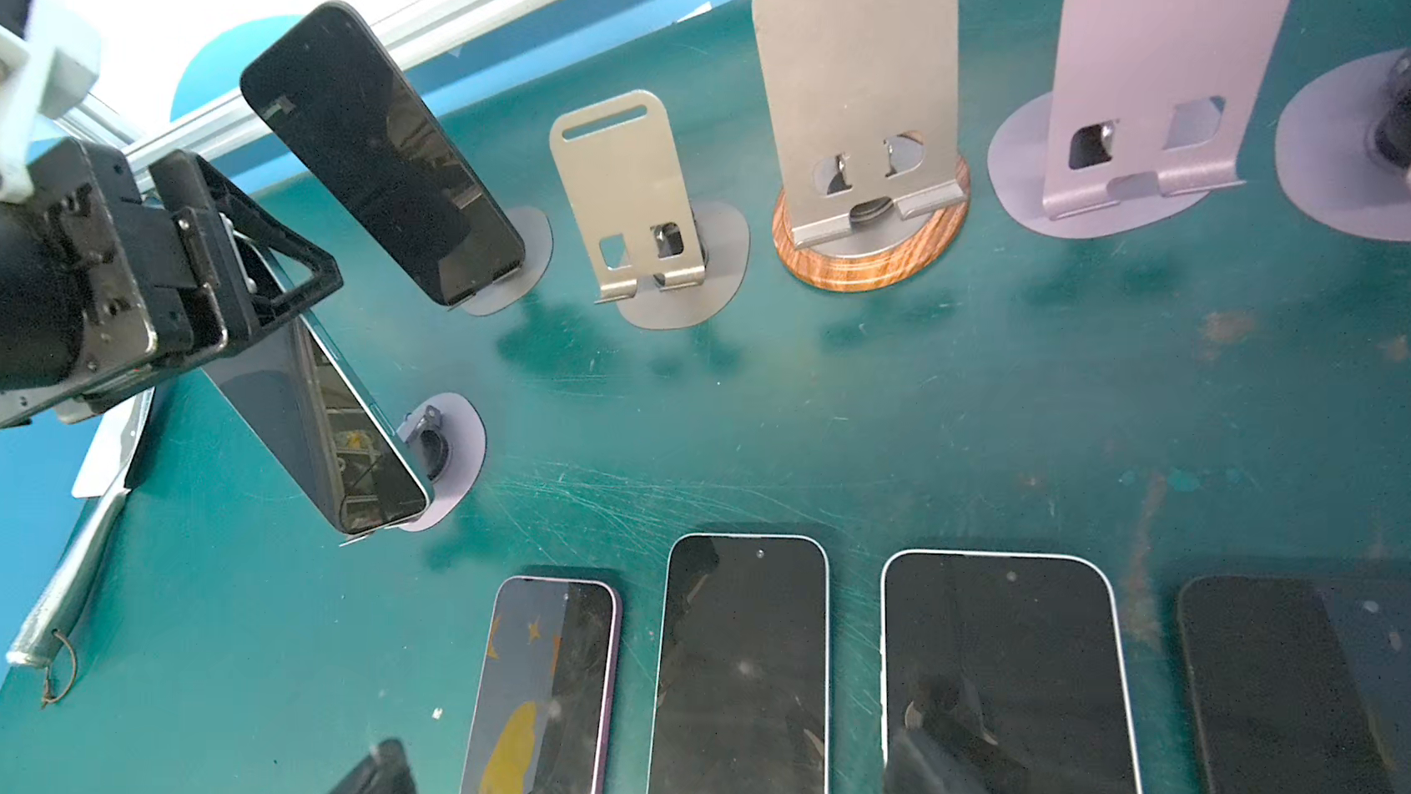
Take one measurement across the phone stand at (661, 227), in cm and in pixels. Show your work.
Actual size ≈ 11.4 cm
Edges: (620, 95), (692, 325)
Apparent size = √((692 − 620)² + (325 − 95)²) = 241 px
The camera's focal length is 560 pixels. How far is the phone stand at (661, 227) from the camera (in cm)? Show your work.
Distance from the camera = focal length × actual size ÷ apparent size = 560 × 11.4 ÷ 241 = 26.5 cm
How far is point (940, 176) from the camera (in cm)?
23.3
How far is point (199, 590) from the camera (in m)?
0.41
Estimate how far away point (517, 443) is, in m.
0.34
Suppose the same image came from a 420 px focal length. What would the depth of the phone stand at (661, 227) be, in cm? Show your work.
Distance from the camera = focal length × actual size ÷ apparent size = 420 × 11.4 ÷ 241 = 19.9 cm
